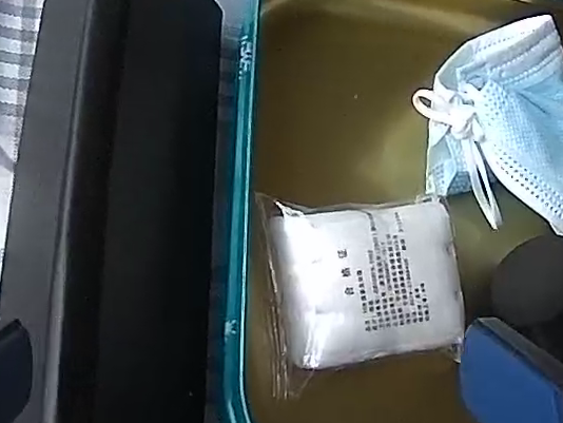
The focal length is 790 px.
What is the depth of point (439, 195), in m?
0.273
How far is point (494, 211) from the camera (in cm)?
28.0
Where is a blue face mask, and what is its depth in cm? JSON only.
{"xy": [527, 117], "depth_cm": 27.0}
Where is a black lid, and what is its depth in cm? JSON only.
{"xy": [118, 203], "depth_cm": 20.0}
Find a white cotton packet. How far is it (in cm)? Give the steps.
Pixel: (364, 281)
Edge pixels: (355, 207), (376, 358)
Span in the image = sqrt((376 - 355)^2 + (358 - 207)^2) = 152 px
True span: about 4.8 cm
Depth = focal length * true span / span in the image = 790 * 4.8 / 152 = 24.9 cm
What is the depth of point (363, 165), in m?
0.287
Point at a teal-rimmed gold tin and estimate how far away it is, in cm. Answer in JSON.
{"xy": [246, 183], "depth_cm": 24.0}
